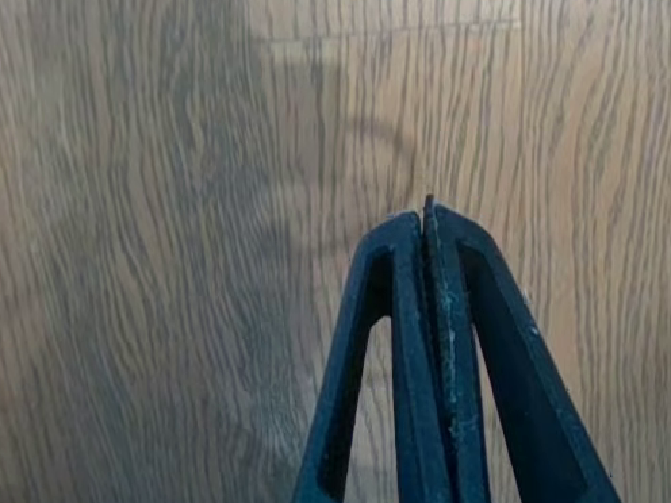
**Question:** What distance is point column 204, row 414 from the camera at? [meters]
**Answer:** 0.477

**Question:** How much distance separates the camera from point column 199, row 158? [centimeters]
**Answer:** 42.6

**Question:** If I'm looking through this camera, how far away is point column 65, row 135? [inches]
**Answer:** 16.7

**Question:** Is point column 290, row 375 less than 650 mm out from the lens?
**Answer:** Yes.

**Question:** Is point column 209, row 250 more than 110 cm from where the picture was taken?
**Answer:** No.

